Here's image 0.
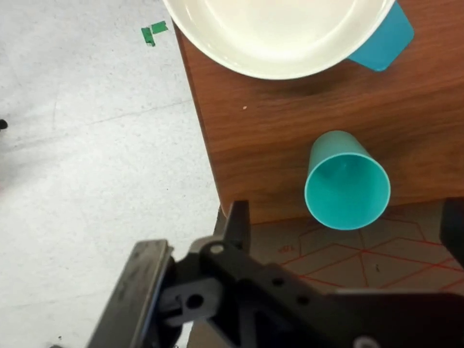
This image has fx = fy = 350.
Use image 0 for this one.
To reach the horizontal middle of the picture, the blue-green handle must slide left.
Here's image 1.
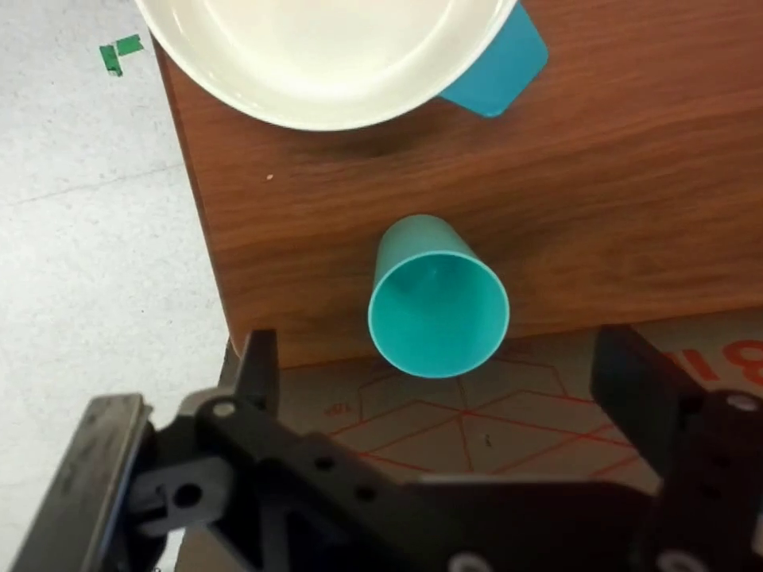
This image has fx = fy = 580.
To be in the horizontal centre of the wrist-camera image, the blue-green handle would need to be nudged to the left.
